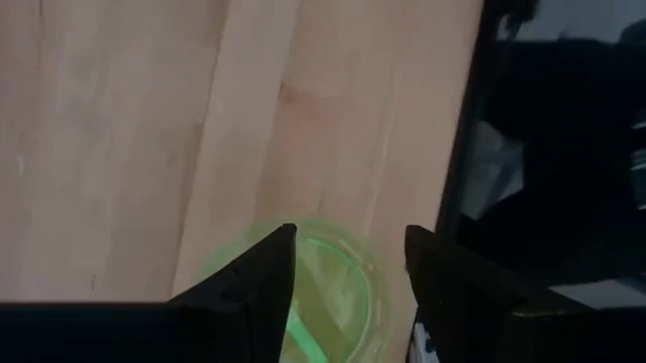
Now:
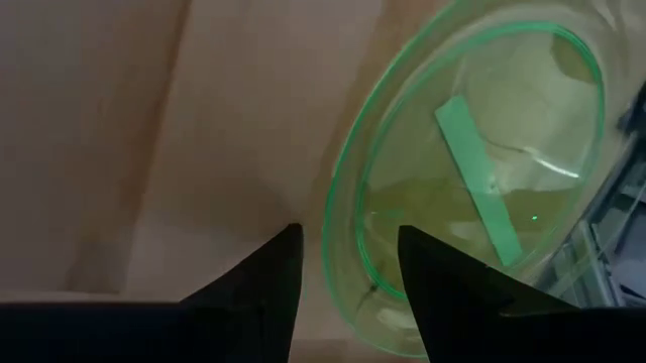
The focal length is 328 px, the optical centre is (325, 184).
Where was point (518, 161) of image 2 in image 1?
[344, 304]
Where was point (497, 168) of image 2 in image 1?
[332, 309]
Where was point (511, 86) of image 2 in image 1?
[322, 272]
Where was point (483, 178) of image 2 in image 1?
[325, 315]
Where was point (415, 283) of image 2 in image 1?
on the gripper
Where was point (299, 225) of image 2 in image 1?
on the gripper
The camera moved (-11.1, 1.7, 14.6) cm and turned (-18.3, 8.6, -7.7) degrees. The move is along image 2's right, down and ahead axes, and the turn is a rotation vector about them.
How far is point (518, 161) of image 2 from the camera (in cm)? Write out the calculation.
Match in image 1: (344, 304)
Lens distortion: small
Corrected for the turn = (344, 304) rotated by (18.3, -8.6, 7.7) degrees = (286, 193)
Parallax in x = 286 - 518 = -232 px
Pixels from centre = 286 - 325 = -39 px
Depth = (focal length * move right - pixels from centre * move ahead) / parallax = (328 * (-11.1) - (-39) * 14.6) / (-232) = (-3640.8 - (-569.4)) / (-232) = -3071.4 / (-232) = 13.2 cm
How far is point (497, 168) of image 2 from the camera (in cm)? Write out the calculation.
Match in image 1: (332, 309)
Lens distortion: small
Corrected for the turn = (332, 309) rotated by (18.3, -8.6, 7.7) degrees = (274, 196)
Parallax in x = 274 - 497 = -223 px
Pixels from centre = 274 - 325 = -51 px
Depth = (focal length * move right - pixels from centre * move ahead) / parallax = (328 * (-11.1) - (-51) * 14.6) / (-223) = (-3640.8 - (-744.6)) / (-223) = -2896.2 / (-223) = 13.0 cm
